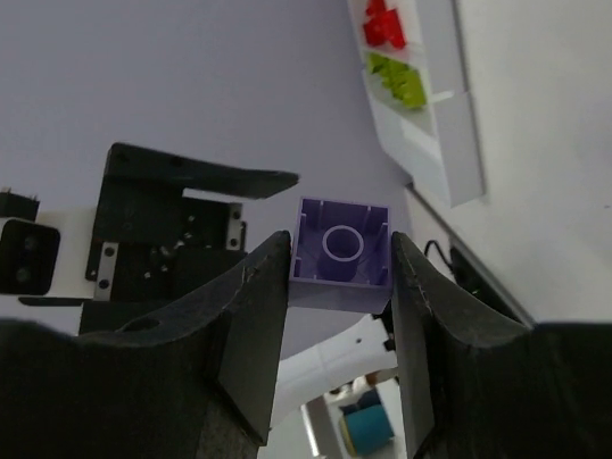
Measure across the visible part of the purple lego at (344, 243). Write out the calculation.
Real size ≈ 3.6 cm
Endpoints: (338, 309), (348, 203)
Size in pixels = √((348 - 338)² + (309 - 203)²) = 106 px
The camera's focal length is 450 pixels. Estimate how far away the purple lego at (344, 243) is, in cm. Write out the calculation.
Depth = focal length · real size / size in pixels = 450 · 3.6 / 106 = 15.3 cm
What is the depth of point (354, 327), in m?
0.593
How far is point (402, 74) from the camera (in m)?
0.592
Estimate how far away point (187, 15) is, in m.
0.645
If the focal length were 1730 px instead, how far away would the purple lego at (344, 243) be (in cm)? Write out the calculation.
Depth = focal length · real size / size in pixels = 1730 · 3.6 / 106 = 58.8 cm
